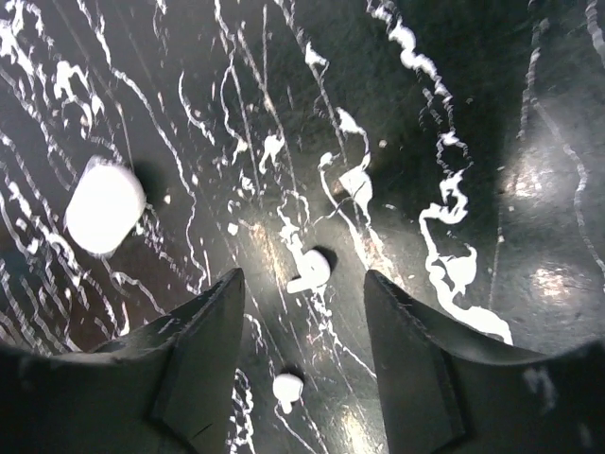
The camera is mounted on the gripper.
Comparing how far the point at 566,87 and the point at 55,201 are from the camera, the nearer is the point at 566,87.
